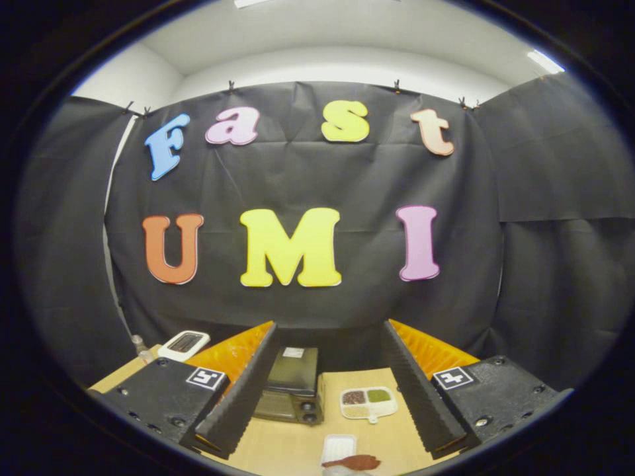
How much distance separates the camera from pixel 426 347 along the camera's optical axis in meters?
0.093

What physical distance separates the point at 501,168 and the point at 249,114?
1153mm

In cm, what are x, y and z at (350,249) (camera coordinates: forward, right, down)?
(71.8, 11.1, 4.5)

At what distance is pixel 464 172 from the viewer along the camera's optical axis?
697 mm

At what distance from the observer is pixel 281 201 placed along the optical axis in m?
0.741

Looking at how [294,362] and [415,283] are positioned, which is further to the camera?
[415,283]

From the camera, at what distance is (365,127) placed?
73.9cm

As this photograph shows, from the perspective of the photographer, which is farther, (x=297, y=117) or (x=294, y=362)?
(x=297, y=117)

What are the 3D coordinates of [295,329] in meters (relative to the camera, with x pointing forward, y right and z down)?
(0.681, -0.083, 0.367)

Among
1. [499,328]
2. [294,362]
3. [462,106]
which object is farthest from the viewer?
[462,106]

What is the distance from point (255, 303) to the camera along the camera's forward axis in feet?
2.296

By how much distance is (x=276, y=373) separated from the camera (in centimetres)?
39.1

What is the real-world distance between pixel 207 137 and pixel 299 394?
106.0 cm

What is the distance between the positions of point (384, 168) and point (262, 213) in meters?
0.487

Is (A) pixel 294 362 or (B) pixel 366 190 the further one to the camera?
(B) pixel 366 190

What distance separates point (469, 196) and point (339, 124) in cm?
63.5

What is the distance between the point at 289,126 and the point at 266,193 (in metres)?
0.339

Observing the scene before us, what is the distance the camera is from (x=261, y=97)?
2.451ft

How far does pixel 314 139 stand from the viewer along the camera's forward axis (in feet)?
2.444

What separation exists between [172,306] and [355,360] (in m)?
0.768

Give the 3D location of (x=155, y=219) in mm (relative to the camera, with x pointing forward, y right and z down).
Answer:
(707, -695, -95)

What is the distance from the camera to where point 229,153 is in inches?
29.17

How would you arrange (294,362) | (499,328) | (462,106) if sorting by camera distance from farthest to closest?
(462,106), (499,328), (294,362)
